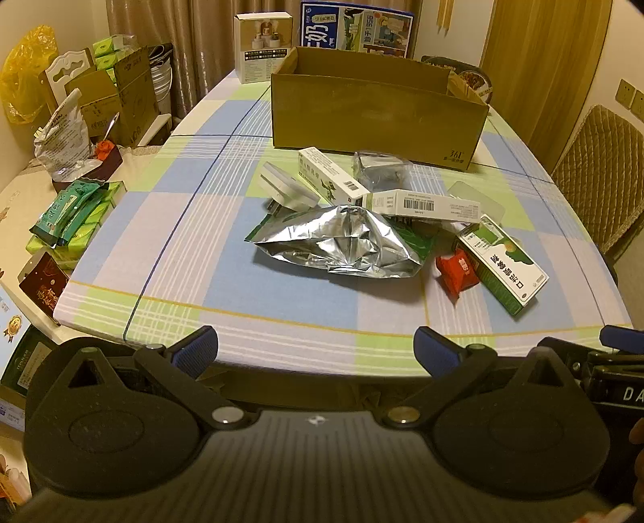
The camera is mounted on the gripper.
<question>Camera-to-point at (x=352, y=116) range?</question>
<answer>0.394m</answer>
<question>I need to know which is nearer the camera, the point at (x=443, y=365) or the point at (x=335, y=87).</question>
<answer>the point at (x=443, y=365)</answer>
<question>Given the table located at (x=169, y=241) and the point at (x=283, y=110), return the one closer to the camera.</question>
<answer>the table located at (x=169, y=241)</answer>
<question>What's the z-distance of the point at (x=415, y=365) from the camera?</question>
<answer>0.248m</answer>
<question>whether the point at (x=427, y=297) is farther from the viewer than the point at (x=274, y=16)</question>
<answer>no</answer>
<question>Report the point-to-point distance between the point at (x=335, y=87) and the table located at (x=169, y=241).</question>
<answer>0.294m</answer>
